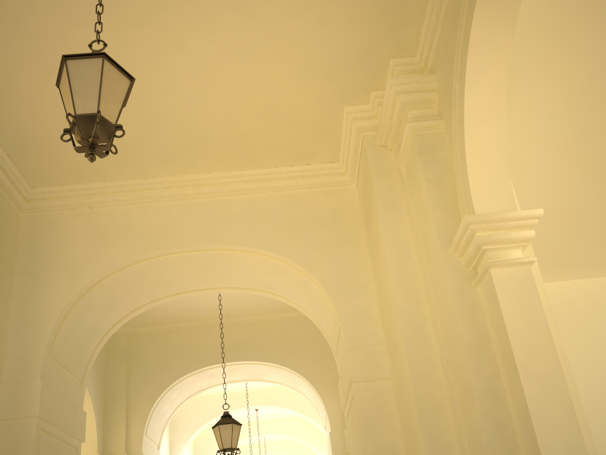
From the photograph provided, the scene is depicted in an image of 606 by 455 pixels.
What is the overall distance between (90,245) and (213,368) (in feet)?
15.7

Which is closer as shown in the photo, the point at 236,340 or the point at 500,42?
the point at 500,42

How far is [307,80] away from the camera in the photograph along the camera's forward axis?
6593mm

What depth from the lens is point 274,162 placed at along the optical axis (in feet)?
25.2

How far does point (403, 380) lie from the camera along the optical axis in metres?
5.66

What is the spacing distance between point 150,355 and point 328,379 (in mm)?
3654

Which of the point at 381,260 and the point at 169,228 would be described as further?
the point at 169,228

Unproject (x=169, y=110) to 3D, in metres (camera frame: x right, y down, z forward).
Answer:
(-1.52, -1.31, 6.73)

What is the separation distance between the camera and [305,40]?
6.15m

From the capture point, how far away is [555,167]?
8.62 m

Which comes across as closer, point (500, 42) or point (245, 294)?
point (500, 42)

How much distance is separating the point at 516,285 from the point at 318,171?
3.71 meters

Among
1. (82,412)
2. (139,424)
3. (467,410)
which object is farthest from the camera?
(139,424)

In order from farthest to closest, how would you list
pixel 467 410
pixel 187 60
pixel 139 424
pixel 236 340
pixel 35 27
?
pixel 236 340 → pixel 139 424 → pixel 187 60 → pixel 35 27 → pixel 467 410

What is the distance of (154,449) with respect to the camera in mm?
11029

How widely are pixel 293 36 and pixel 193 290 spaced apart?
3.97 metres

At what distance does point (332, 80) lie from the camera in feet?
21.7

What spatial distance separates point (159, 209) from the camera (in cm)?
766

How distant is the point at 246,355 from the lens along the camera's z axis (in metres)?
11.2

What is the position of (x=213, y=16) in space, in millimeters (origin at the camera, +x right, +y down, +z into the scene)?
(-855, -1992, 5816)

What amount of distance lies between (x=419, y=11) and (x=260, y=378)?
27.6 feet

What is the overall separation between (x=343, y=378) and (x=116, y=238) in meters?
3.45

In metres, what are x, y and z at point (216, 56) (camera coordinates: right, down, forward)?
(-0.89, -1.74, 6.19)
